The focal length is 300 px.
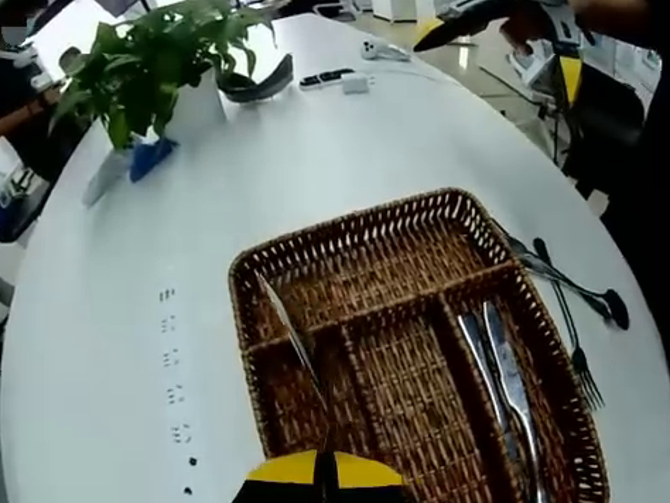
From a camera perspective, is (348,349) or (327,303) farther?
(327,303)

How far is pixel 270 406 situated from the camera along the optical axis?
0.223 meters

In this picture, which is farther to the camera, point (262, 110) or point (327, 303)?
point (262, 110)

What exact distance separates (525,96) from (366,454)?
8.852 feet

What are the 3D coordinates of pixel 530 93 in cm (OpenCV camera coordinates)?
(154.6, -136.5, 178.3)

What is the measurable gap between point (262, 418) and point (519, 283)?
9.61 inches

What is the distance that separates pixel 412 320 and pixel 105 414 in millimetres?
377

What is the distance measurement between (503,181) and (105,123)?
607 millimetres

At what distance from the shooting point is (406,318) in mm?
251

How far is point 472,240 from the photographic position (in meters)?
0.298

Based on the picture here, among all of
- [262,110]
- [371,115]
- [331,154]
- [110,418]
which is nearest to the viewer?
[110,418]

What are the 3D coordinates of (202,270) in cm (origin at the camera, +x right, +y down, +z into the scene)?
(-15.9, 1.9, 33.4)

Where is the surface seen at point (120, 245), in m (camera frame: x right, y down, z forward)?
(-0.345, -0.027, 0.395)

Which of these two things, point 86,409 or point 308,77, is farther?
point 308,77

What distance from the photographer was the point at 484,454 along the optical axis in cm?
18.1

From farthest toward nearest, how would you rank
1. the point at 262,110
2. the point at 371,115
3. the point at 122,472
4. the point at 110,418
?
the point at 262,110, the point at 371,115, the point at 110,418, the point at 122,472

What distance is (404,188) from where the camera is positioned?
1.188 ft

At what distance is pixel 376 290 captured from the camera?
28.3 centimetres

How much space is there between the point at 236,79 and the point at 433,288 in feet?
1.908

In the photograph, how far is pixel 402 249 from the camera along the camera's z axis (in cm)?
30.5

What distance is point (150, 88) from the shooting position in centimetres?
35.4

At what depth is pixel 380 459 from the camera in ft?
0.635

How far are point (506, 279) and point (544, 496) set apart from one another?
21.3 centimetres
